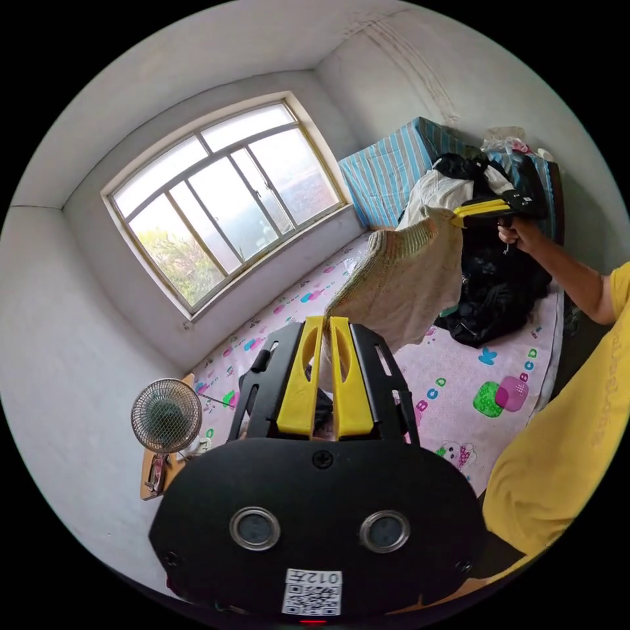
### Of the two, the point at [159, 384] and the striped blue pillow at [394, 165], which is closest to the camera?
Looks like the point at [159, 384].

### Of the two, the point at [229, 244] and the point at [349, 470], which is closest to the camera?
Looks like the point at [349, 470].

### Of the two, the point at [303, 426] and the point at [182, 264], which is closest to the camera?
Looks like the point at [303, 426].

